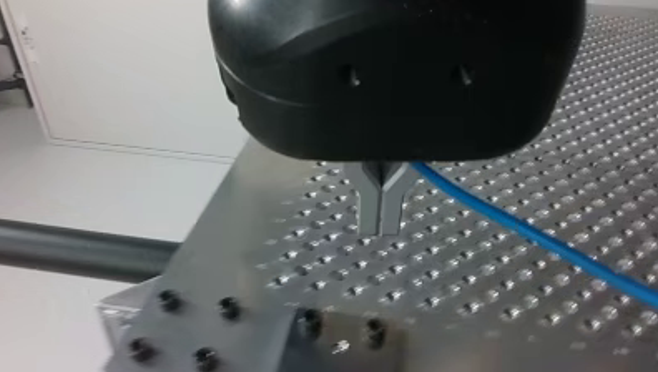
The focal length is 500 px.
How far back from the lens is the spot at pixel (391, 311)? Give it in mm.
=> About 252mm from the camera.
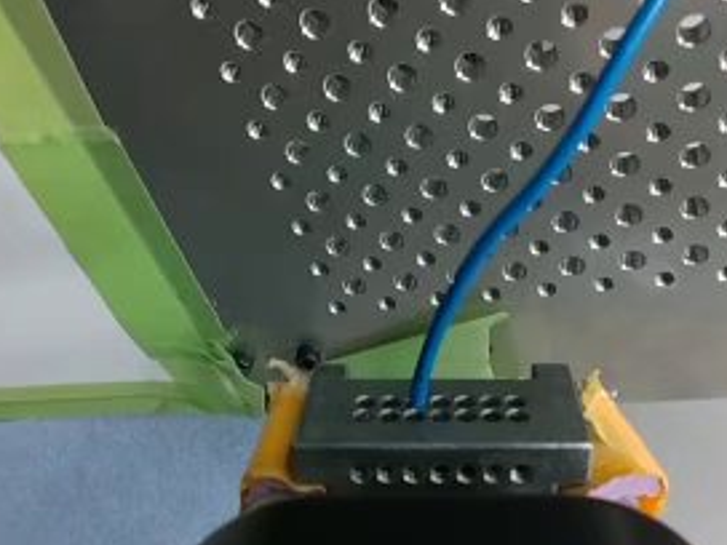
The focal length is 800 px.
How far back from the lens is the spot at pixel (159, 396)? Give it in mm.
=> About 385mm from the camera.
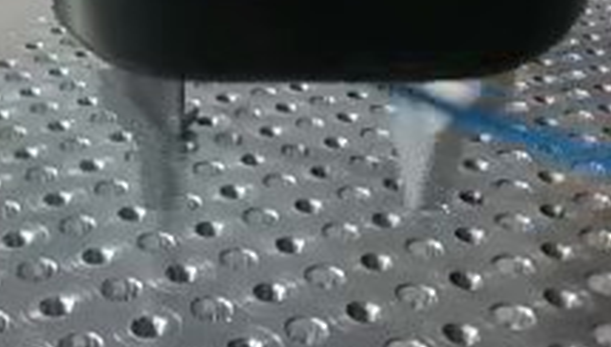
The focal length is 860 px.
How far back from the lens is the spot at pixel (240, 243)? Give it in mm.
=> About 202mm from the camera.
